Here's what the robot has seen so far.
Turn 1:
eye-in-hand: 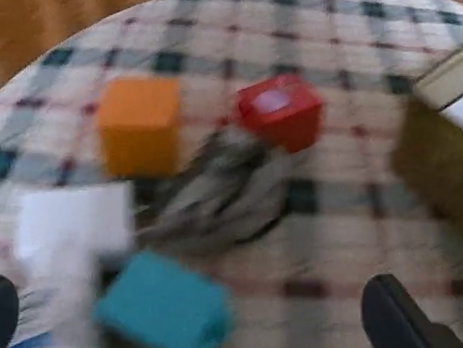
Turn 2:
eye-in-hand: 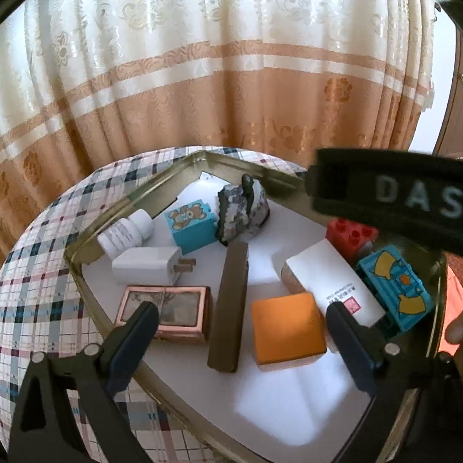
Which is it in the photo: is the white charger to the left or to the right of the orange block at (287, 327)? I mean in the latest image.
left

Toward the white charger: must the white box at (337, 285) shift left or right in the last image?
left

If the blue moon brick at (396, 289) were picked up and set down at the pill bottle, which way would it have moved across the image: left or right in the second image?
left

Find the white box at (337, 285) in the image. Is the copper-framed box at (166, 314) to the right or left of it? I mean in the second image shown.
left

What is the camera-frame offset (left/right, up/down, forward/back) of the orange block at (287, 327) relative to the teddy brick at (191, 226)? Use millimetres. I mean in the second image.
right 69, down 62, back 70

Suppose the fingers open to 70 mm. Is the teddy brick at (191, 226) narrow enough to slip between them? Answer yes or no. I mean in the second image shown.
yes

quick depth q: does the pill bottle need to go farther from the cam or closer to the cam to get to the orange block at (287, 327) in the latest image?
closer

